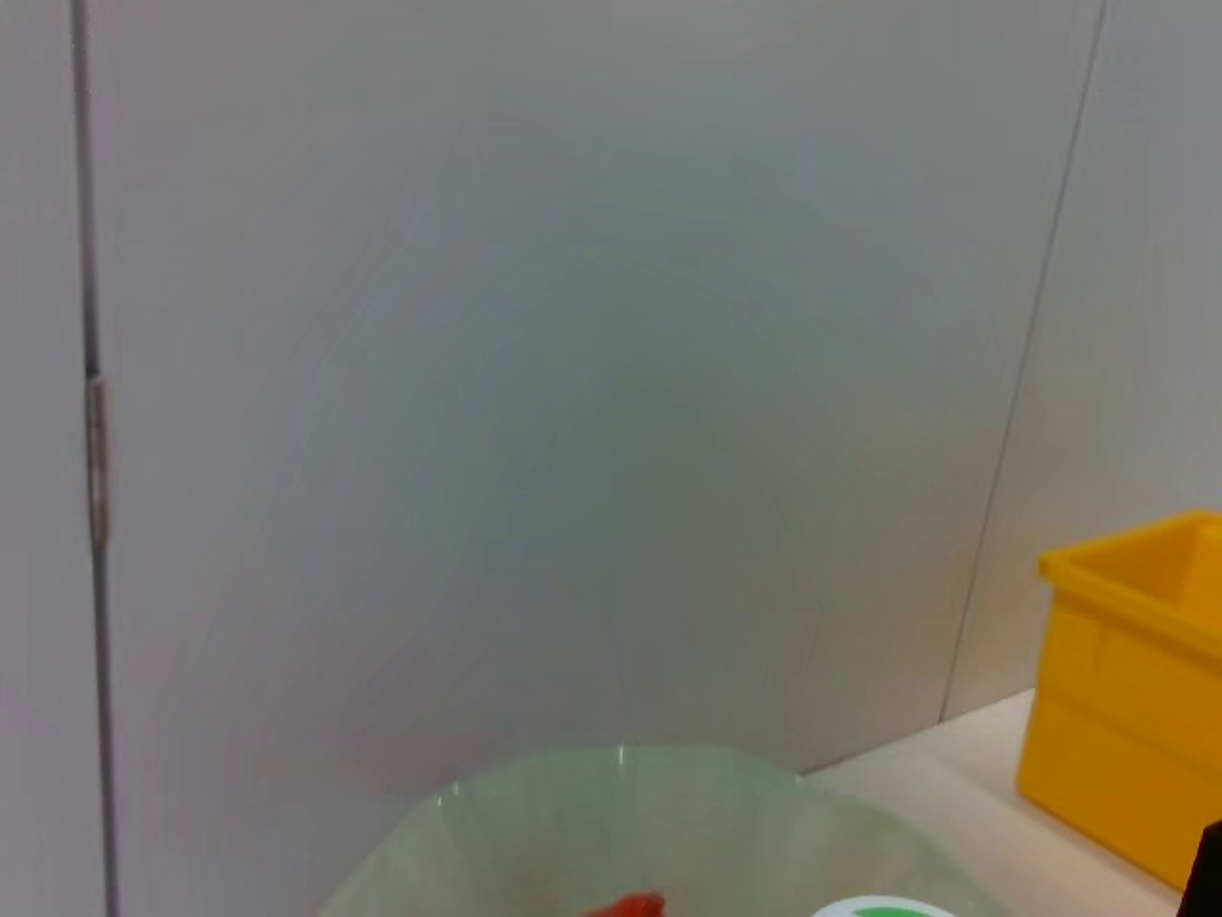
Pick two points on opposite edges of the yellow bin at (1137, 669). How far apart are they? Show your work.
Physical size: about 13.9 cm
Opposite edges: (1119, 533), (1119, 856)
Size in the image = 856 - 533 = 323 px
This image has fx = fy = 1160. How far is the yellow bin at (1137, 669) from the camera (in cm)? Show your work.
Depth = focal length * physical size / size in the image = 1160 * 13.9 / 323 = 49.9 cm
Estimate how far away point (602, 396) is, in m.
0.39
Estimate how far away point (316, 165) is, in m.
0.30
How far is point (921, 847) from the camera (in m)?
0.40
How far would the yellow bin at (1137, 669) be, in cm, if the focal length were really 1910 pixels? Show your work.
Depth = focal length * physical size / size in the image = 1910 * 13.9 / 323 = 82.2 cm
